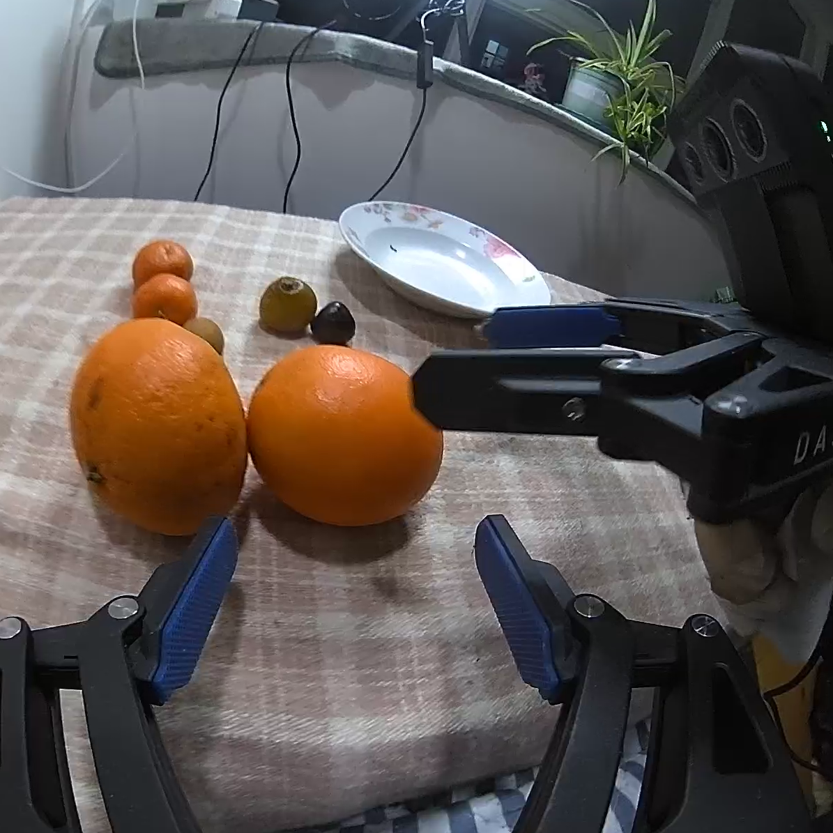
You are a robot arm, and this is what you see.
check: width of the green fruit at pixel (289, 303) < 6.2 cm? True or false? true
Roughly how far is the orange at pixel (339, 441) from the green fruit at pixel (289, 303) in the actual scene, in centimetres? Roughly is fine. Reply in plain English. The Euclidean distance from the orange at pixel (339, 441) to the green fruit at pixel (289, 303) measures 13 cm.
Depth check: which is nearer the camera, the potted plant or the orange at pixel (339, 441)? Reply in plain English. Of the orange at pixel (339, 441) and the potted plant, the one nearer the lens is the orange.
